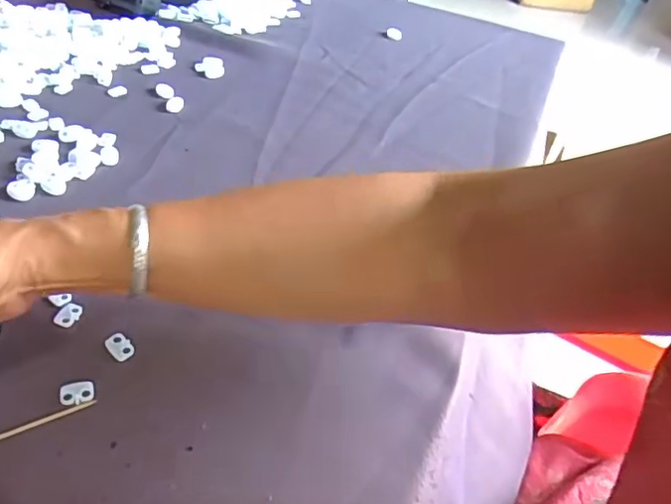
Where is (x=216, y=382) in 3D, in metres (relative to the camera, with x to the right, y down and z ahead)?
(-0.071, 0.076, 0.348)

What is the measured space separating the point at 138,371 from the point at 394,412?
0.501 feet

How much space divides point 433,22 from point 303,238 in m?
0.623

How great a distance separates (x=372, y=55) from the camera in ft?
2.349

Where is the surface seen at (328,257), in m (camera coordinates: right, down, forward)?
(-0.005, 0.002, 0.311)

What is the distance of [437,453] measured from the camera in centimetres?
35.6

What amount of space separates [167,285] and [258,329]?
80 millimetres

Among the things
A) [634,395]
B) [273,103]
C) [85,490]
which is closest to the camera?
[85,490]

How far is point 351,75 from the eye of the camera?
66.6cm

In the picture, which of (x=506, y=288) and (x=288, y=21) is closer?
(x=506, y=288)

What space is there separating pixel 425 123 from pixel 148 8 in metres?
0.364

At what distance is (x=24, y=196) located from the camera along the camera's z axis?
0.423 m

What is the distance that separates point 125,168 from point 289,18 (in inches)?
16.16

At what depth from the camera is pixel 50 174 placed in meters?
0.443

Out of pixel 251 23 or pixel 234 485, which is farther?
pixel 251 23

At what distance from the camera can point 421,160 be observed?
582 mm

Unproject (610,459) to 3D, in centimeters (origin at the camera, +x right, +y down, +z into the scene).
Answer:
(17.7, 13.4, 44.1)

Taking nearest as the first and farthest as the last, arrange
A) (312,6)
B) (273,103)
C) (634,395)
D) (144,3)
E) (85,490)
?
1. (85,490)
2. (634,395)
3. (273,103)
4. (144,3)
5. (312,6)

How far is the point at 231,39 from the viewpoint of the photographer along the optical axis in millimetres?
677

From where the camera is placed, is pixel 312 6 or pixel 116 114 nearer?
pixel 116 114

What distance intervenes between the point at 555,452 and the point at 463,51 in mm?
507

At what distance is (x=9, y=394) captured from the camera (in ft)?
1.035

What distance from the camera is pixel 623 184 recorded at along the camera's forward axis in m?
0.266
